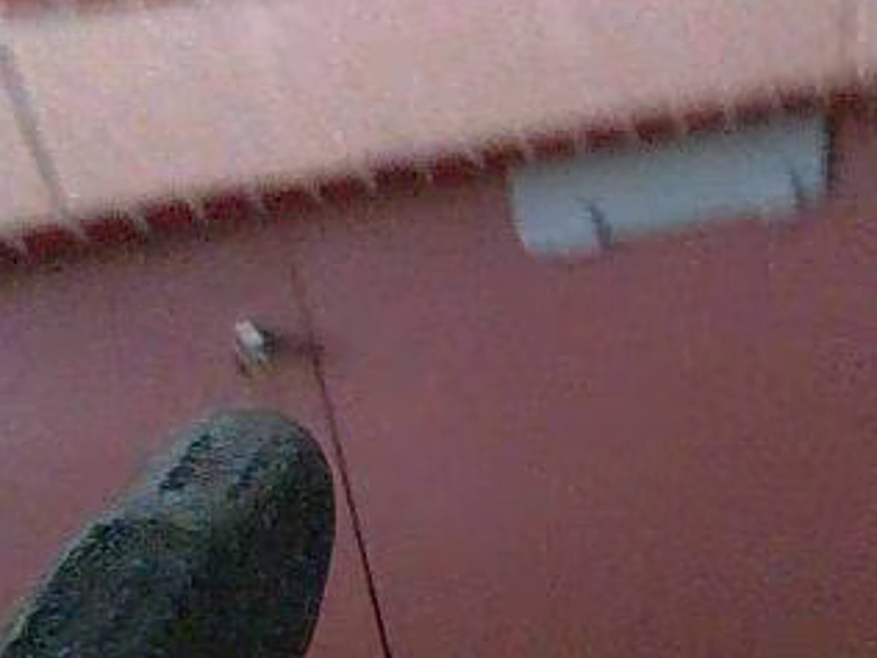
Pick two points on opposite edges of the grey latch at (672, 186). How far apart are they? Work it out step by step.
Real size ≈ 14.4 cm
Edge pixels: (511, 218), (830, 156)
Apparent size = √((830 − 511)² + (218 − 156)²) = 325 px
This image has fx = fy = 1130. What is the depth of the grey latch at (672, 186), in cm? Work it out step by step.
Distance = focal length × real size ÷ apparent size = 1130 × 14.4 ÷ 325 = 50.1 cm
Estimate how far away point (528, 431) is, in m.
0.545
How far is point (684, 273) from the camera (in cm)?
51.7
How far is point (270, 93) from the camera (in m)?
0.364
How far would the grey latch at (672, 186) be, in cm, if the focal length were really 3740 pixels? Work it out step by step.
Distance = focal length × real size ÷ apparent size = 3740 × 14.4 ÷ 325 = 165.7 cm
